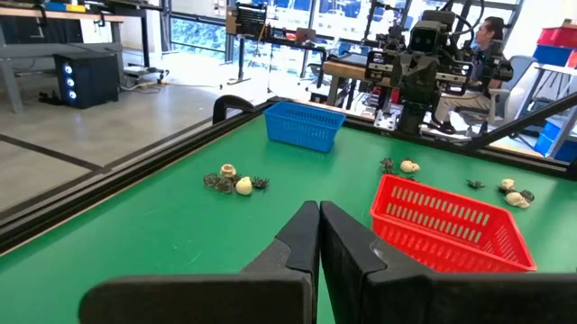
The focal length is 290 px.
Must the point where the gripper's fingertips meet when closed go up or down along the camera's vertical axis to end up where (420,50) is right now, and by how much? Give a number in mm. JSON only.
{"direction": "up", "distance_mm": 224}

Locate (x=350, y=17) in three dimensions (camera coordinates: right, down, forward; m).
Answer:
(0.670, -1.660, 3.281)

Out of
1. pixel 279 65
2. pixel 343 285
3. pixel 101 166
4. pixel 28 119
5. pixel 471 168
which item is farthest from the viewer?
pixel 279 65

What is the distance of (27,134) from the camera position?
195.2 centimetres

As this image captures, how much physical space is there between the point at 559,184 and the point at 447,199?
1.392 ft

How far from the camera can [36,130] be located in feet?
6.65

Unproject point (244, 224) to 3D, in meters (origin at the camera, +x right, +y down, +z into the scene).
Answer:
(-0.053, 0.069, 0.335)

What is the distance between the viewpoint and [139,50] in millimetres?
3707

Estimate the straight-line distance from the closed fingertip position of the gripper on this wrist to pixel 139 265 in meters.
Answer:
0.22

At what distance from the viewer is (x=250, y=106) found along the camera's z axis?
66.6cm

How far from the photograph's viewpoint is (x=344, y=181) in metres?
0.47

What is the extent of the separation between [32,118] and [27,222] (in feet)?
8.61

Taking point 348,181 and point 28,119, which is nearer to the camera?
point 348,181

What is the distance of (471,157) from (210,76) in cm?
354.9

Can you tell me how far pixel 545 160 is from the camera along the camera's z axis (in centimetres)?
66.6

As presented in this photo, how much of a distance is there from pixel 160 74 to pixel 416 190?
3.79 meters

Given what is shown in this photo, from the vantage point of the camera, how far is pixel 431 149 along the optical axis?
0.68 metres

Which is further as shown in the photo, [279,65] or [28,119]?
[279,65]

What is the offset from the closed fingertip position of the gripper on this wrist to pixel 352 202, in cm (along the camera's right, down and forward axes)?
(7.8, 3.6, 30.6)

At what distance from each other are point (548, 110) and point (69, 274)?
0.85 metres

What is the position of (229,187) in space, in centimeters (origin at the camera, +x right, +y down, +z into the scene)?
(-8.2, 3.1, 39.1)

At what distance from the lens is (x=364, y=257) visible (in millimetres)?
65

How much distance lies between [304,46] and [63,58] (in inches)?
91.13

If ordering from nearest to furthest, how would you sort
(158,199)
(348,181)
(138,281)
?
(138,281), (158,199), (348,181)

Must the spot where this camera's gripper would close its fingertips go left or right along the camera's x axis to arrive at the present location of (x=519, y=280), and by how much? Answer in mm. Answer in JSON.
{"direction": "right", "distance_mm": 17}

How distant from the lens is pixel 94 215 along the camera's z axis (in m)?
0.31

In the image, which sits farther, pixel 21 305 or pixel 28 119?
pixel 28 119
